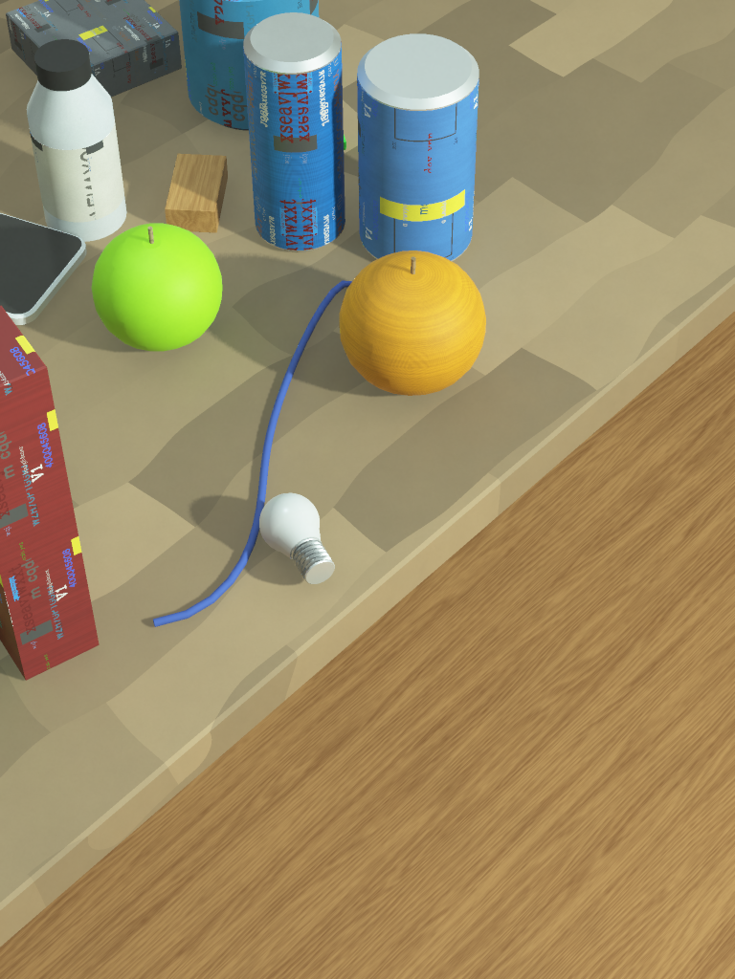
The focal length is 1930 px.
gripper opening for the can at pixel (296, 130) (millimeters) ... 52
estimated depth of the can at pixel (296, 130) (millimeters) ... 1052
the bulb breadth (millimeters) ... 25
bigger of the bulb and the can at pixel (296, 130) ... can
